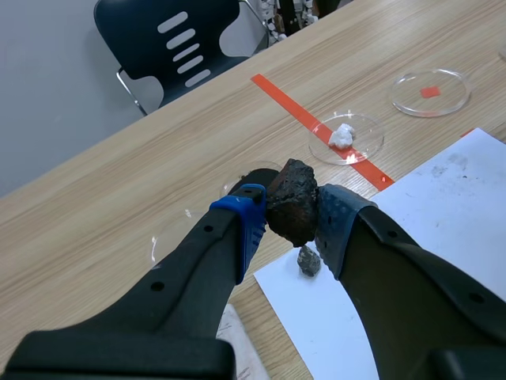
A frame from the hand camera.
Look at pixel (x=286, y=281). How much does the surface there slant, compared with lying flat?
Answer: Around 1°.
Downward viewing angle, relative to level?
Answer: Around 48°.
